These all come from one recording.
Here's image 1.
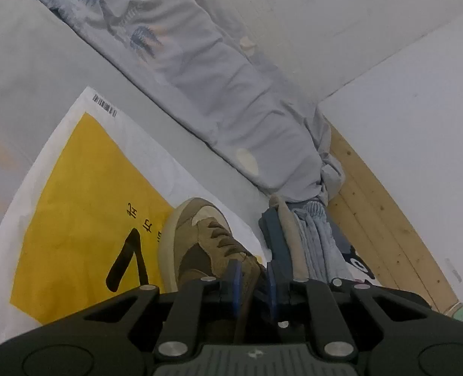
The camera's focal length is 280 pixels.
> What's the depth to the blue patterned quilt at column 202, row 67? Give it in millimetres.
728 millimeters
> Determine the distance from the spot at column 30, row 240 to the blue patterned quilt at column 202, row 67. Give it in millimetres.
708 millimeters
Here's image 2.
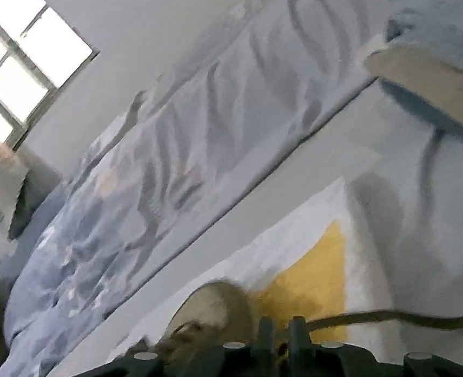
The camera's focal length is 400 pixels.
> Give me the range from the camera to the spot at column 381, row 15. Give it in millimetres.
671 millimeters
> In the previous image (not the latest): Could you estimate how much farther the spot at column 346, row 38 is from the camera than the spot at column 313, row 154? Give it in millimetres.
292 millimeters
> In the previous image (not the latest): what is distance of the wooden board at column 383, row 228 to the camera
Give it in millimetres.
1065 millimeters
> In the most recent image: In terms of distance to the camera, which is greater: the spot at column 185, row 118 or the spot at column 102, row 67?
the spot at column 102, row 67
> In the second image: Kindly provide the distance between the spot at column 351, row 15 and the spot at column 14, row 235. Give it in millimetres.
1375 millimeters
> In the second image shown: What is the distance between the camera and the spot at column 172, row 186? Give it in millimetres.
838 millimeters
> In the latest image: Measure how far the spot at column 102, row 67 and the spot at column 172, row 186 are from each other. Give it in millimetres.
728 millimeters
